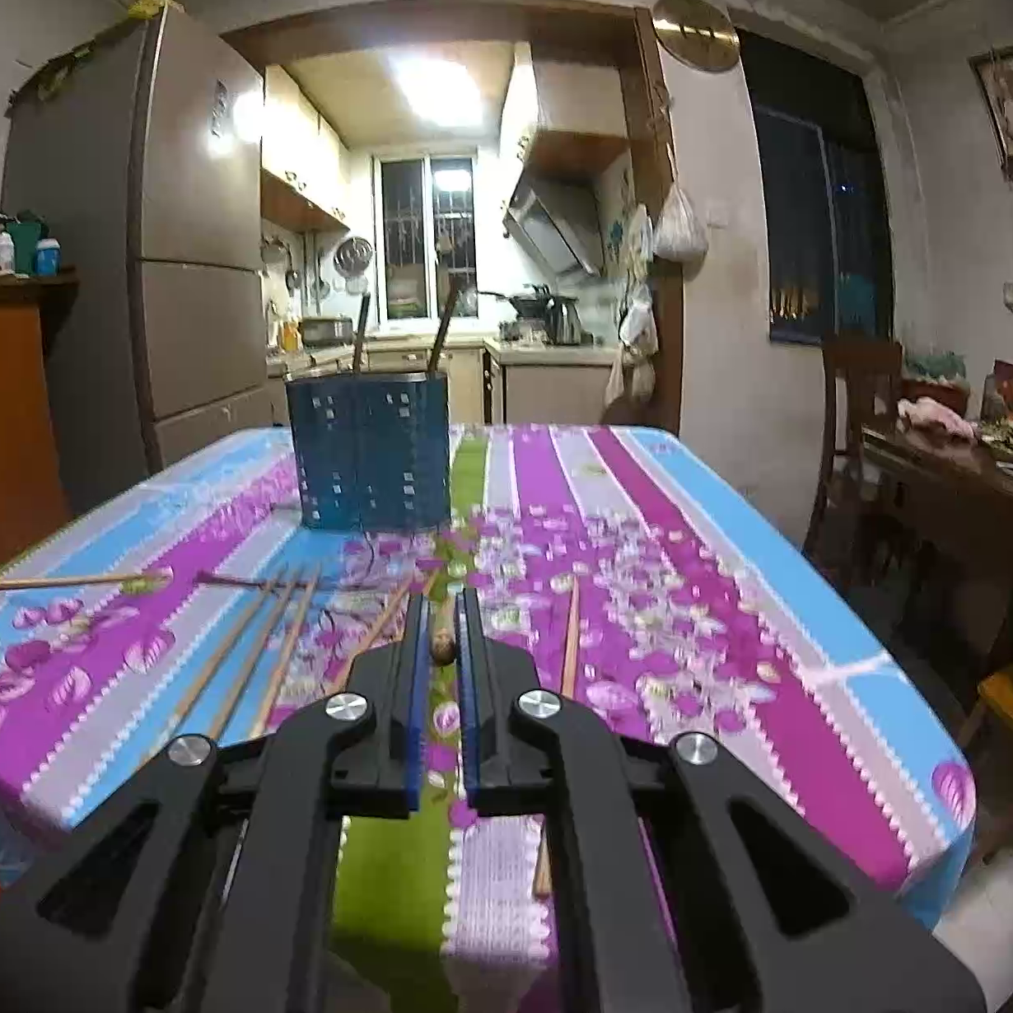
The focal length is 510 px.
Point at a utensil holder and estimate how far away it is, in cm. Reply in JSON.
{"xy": [369, 435], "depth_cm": 43.5}
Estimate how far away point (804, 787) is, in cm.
16.1
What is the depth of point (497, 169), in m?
3.239
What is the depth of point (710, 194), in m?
1.308
